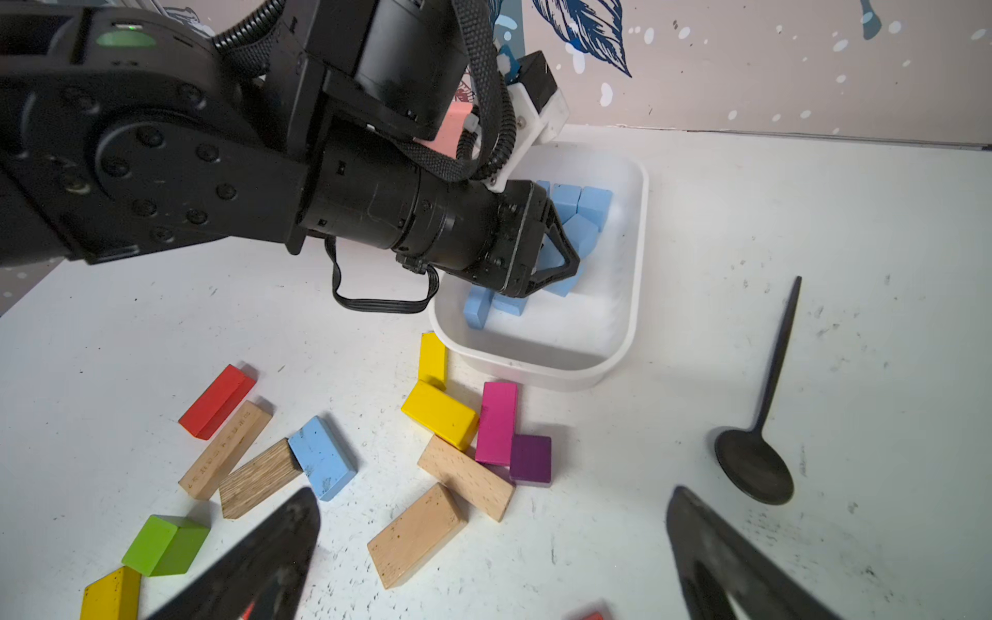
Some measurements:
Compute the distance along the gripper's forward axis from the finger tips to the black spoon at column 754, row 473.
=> Approximately 0.10 metres
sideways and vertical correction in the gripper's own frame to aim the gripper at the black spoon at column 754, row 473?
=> Right: 0.18 metres; down: 0.11 metres
